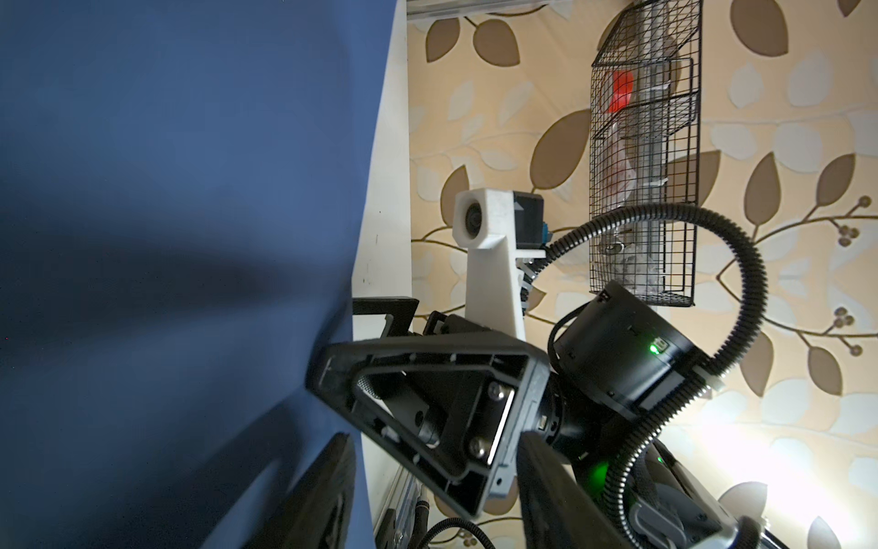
In image space from the wrist cam, does the gripper go up or down toward the paper near column 166, row 190? -> up
How far do I shift left or right to line up with the paper near column 166, row 190 in cm? Positive means right. -> -4.4
Estimate the camera's range to the paper near column 166, row 190. I need it in cm. -> 5.0
